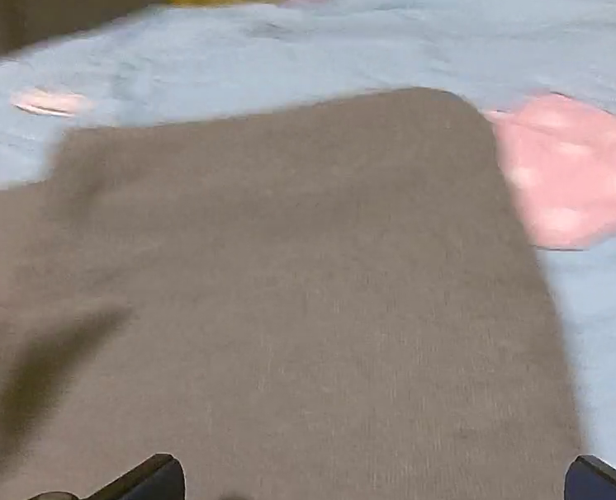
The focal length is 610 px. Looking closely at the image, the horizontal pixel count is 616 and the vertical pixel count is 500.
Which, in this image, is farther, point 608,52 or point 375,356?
point 608,52

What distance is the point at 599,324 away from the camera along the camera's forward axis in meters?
0.22

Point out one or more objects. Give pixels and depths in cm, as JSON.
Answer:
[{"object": "pants", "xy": [297, 294], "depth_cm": 22.5}]

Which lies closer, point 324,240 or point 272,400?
point 272,400

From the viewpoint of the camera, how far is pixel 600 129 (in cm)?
31.0

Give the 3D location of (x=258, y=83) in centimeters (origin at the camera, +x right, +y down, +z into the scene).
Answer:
(-3.5, -11.4, 41.0)

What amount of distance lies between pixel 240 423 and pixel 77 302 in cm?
9.2

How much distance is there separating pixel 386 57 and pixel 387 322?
0.835 feet

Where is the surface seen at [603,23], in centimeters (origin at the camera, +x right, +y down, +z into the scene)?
(22.6, -18.6, 42.3)

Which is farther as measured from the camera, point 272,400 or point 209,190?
point 209,190

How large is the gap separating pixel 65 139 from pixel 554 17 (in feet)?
1.23

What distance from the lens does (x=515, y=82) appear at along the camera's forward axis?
1.189 ft

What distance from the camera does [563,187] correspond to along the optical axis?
28.4 cm

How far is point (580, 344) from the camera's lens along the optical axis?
0.22m

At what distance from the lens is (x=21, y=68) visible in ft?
1.76

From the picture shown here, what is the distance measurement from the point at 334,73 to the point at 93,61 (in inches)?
9.37

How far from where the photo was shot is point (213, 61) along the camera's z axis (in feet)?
1.48

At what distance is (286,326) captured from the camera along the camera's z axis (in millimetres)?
217
